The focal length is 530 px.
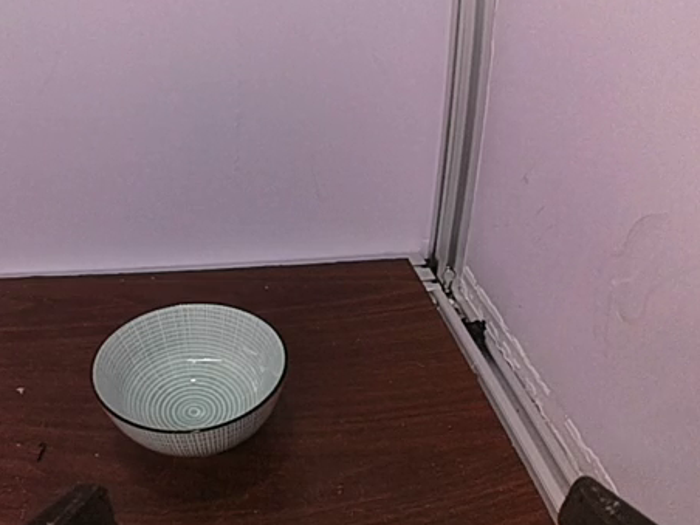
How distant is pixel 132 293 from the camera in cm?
43.8

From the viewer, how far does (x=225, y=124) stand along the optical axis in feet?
1.459

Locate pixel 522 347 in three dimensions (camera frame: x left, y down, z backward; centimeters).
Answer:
(-14.7, 7.3, -42.9)

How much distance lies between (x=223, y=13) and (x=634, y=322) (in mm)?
389

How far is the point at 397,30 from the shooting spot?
434 mm

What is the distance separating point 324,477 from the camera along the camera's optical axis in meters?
0.287

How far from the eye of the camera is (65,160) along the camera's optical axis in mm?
427

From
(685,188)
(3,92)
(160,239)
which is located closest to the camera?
(685,188)

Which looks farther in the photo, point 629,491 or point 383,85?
point 383,85

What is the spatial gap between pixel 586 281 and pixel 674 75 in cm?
15.4

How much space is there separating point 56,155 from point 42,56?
0.093 meters

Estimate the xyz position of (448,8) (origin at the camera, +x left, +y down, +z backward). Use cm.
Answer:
(-9.1, -22.8, -43.2)

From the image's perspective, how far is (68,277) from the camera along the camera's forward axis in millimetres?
450

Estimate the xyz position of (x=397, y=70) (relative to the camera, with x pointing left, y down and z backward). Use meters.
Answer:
(-0.044, -0.172, -0.451)

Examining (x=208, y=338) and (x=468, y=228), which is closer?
(x=208, y=338)

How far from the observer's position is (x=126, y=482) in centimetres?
26.7

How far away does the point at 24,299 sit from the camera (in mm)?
411

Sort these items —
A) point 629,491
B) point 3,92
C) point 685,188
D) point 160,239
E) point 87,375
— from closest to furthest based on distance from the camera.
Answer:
point 685,188, point 629,491, point 87,375, point 3,92, point 160,239

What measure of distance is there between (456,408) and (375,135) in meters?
0.260

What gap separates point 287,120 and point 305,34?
78 mm

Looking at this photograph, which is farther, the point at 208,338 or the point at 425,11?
the point at 425,11

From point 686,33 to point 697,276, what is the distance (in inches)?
5.07

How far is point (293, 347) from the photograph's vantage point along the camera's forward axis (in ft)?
1.280
